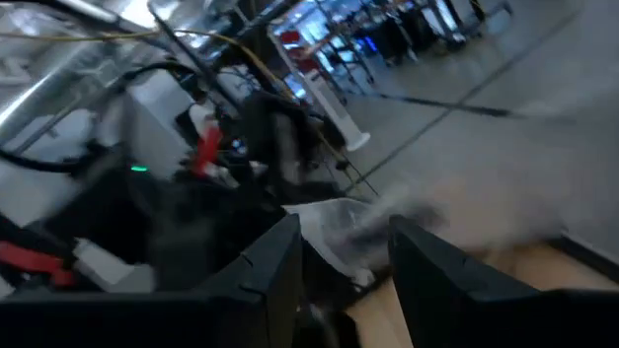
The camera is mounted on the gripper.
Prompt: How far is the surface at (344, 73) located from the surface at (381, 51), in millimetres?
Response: 653

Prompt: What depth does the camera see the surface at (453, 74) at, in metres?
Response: 3.31

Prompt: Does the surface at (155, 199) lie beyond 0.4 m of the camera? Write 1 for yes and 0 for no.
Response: 0

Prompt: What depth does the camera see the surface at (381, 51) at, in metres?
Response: 4.87

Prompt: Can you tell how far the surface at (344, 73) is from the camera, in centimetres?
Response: 511

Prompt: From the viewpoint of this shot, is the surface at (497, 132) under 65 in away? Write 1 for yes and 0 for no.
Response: 0

